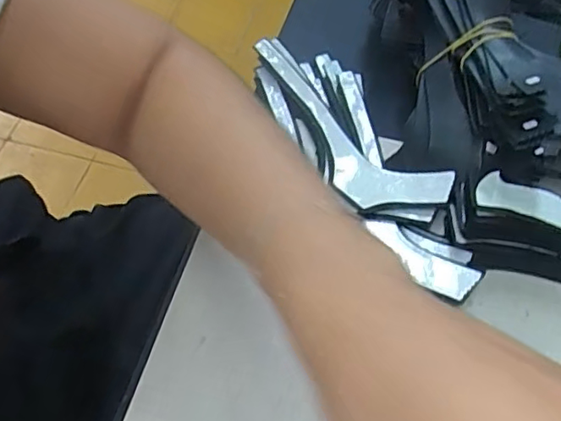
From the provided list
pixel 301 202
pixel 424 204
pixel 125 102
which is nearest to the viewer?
pixel 301 202

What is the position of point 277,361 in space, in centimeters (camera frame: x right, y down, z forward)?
(-0.1, 8.5, 32.8)

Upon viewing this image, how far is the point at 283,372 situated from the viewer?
1.068 ft

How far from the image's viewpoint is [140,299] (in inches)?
18.90

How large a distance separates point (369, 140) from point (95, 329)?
0.253 m

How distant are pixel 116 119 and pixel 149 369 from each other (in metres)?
0.137

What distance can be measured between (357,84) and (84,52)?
20.5cm

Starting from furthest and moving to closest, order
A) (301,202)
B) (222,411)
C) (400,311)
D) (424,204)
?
(424,204), (222,411), (301,202), (400,311)

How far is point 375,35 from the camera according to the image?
43.3 centimetres

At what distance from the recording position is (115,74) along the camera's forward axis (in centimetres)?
27.5

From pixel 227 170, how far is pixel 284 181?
28 mm

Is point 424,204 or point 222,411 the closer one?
point 222,411

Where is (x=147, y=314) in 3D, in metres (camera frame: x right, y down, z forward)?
(-0.107, 0.085, 0.481)

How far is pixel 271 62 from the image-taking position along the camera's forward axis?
1.394 ft

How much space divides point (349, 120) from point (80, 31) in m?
0.198

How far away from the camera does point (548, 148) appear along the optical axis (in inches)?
13.86

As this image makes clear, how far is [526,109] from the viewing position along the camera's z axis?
323 mm

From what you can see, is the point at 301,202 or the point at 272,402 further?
the point at 272,402

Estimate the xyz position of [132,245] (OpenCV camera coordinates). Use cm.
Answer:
(-12.7, 2.9, 50.8)

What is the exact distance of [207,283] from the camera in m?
0.352

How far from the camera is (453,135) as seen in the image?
0.362 metres

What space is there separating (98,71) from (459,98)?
0.227 meters

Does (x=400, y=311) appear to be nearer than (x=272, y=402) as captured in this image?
Yes
